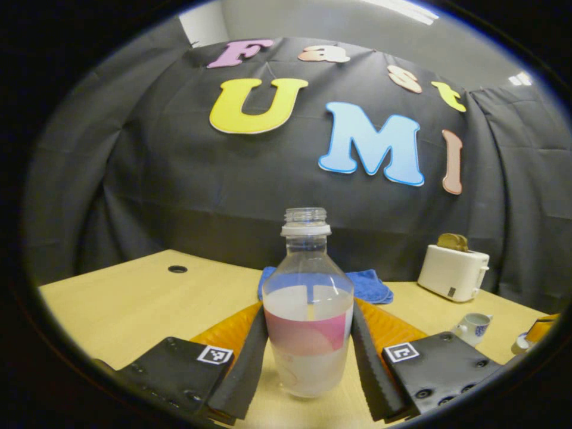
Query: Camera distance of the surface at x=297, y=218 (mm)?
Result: 116 millimeters.
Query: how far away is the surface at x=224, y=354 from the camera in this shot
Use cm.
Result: 6 centimeters.
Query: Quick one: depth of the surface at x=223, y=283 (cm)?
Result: 48 centimeters.
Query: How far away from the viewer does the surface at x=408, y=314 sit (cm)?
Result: 34 centimeters.
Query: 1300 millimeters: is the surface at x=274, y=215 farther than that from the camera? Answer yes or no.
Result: No.
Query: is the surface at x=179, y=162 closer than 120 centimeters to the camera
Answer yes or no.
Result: Yes.
